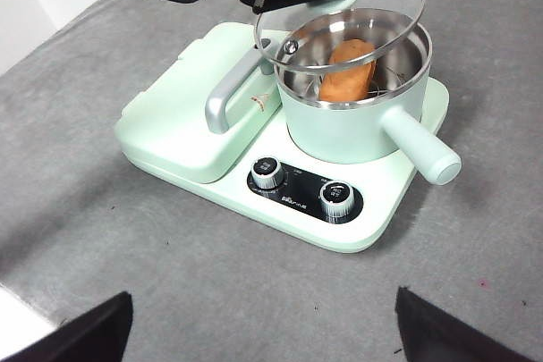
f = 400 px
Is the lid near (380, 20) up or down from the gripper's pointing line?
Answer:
up
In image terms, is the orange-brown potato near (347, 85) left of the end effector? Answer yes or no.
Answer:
No
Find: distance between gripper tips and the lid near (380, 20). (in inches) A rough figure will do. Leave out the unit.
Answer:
15
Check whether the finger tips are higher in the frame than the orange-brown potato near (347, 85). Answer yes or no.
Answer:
No
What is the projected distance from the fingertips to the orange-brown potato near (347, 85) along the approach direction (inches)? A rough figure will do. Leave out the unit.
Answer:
12
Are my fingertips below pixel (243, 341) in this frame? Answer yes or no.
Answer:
No
